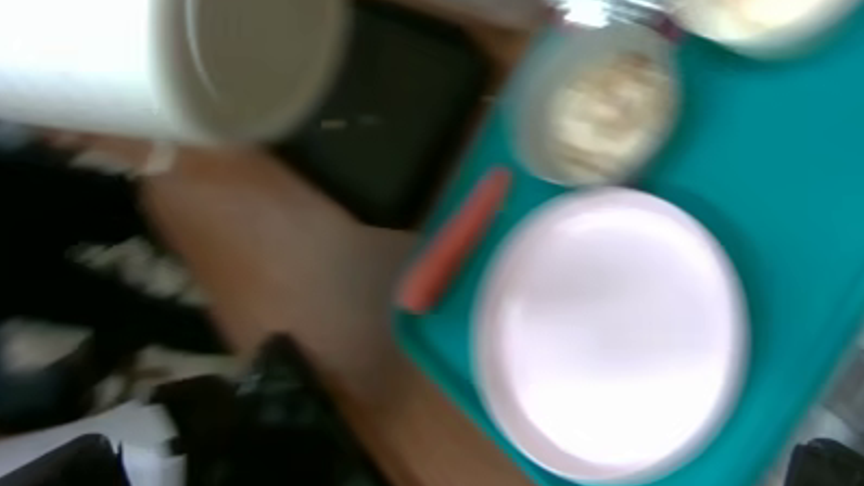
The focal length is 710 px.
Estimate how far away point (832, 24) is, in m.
0.424
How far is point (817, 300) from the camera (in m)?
0.389
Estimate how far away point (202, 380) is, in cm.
48.9
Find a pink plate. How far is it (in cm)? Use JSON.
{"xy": [613, 330], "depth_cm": 45.9}
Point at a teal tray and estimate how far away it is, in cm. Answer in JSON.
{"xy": [819, 150], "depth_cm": 41.1}
